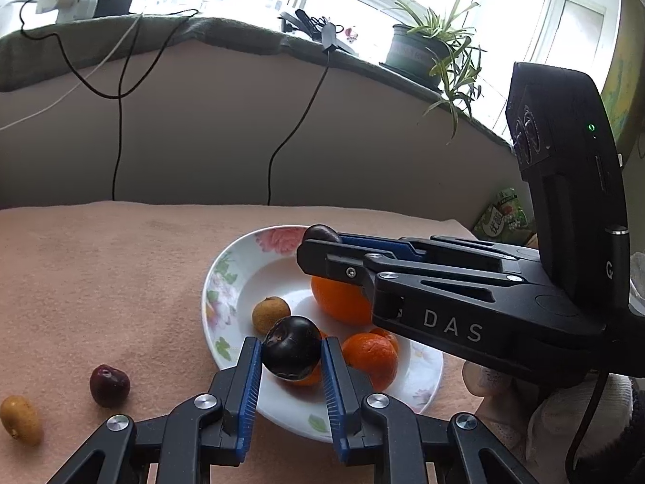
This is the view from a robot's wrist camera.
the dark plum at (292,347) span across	1.0 inches
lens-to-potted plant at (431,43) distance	14.0 inches
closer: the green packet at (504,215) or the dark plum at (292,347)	the dark plum
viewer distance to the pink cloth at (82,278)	7.2 inches
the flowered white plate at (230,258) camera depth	8.0 inches
